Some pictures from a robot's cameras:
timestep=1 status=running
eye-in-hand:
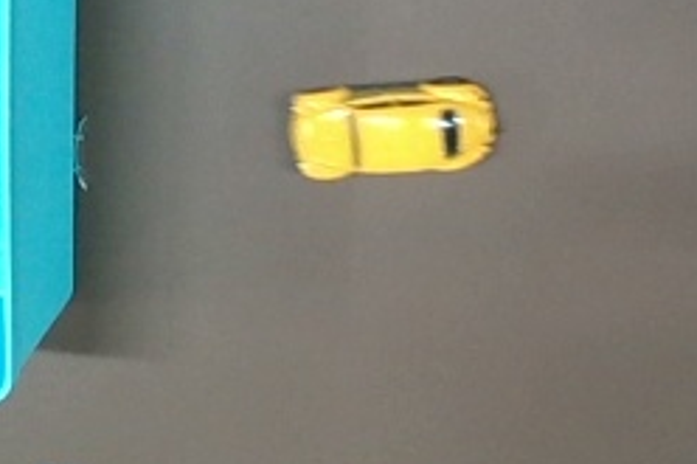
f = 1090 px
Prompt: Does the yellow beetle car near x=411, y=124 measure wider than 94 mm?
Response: No

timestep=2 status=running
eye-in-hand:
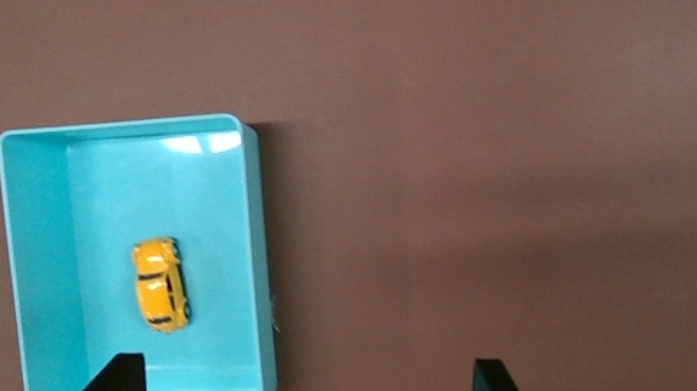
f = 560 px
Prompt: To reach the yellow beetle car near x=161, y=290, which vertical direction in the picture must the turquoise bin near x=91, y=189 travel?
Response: Down

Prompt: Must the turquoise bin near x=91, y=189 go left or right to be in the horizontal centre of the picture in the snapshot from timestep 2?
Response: Right

